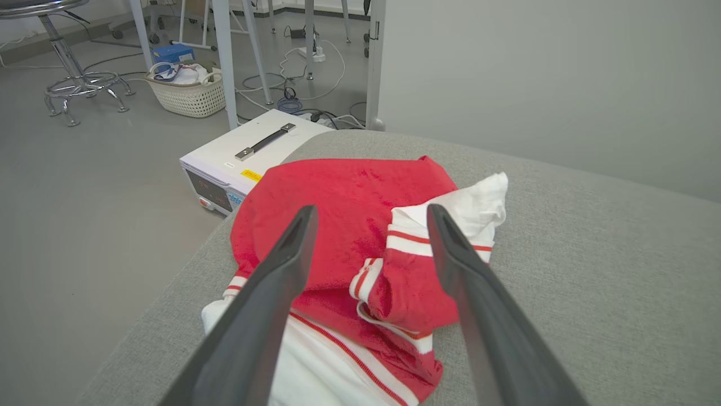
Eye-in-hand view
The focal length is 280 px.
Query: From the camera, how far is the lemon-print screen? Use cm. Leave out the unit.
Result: Not found
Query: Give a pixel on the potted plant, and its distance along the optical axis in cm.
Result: No potted plant visible
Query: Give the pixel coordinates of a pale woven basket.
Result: (189, 93)
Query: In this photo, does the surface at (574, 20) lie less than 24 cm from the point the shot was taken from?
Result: No
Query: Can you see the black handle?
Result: Yes
